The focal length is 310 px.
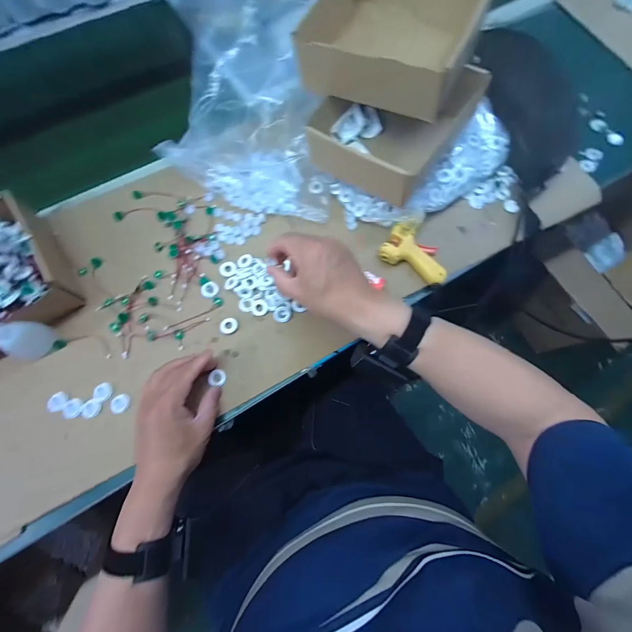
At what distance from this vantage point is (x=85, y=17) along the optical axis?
2.190 feet

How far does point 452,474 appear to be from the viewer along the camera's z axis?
1068 mm

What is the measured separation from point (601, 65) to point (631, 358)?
3.401 ft

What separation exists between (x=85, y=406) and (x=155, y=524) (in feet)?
0.601

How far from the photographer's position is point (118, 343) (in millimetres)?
437

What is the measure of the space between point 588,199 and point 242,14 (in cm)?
64.9

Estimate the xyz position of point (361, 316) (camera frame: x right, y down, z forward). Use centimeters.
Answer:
(4.9, 0.1, 33.9)

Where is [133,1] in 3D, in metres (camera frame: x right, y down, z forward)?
(-0.399, -0.689, 0.680)

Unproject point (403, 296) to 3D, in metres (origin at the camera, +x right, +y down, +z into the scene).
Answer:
(0.131, -0.029, 0.467)

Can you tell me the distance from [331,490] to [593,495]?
1.096 feet

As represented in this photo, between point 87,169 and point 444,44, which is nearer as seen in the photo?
point 444,44

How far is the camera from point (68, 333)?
1.455 feet

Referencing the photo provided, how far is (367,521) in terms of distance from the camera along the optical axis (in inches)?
14.21

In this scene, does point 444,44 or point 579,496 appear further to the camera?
point 444,44

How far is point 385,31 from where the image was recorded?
18.61 inches

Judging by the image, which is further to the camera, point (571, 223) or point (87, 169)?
point (571, 223)

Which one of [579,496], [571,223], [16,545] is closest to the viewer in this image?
[579,496]

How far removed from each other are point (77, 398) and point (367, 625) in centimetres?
43.0

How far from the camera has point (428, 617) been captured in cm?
26.4

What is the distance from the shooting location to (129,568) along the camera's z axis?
1.038 ft

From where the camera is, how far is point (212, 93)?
0.463 metres

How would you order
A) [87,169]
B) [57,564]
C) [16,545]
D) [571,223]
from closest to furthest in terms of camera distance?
1. [16,545]
2. [87,169]
3. [57,564]
4. [571,223]

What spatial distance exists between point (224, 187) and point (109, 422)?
0.573 metres
